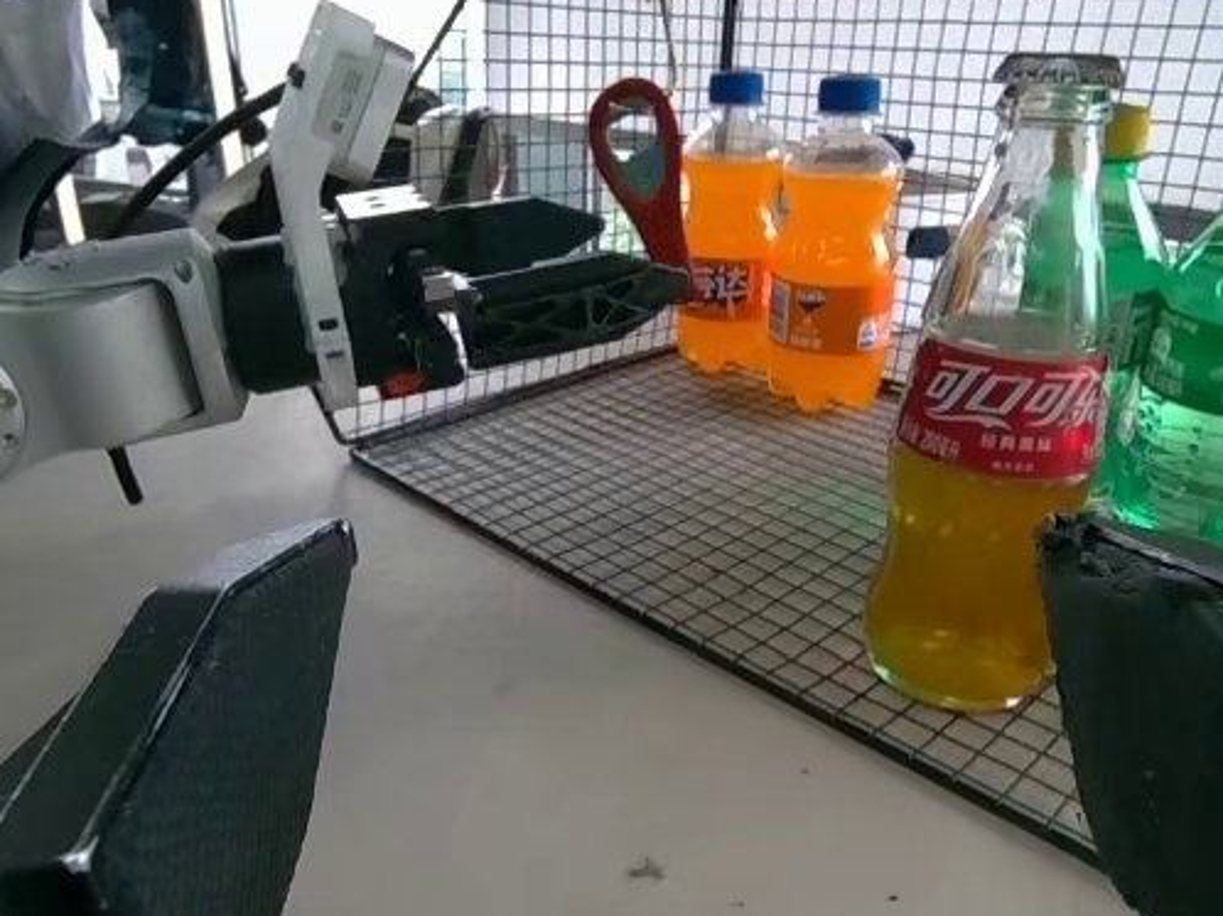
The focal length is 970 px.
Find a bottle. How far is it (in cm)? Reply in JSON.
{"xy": [831, 305], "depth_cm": 46.4}
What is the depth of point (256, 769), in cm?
7.5
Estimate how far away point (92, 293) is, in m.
0.267
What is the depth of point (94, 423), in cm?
27.1
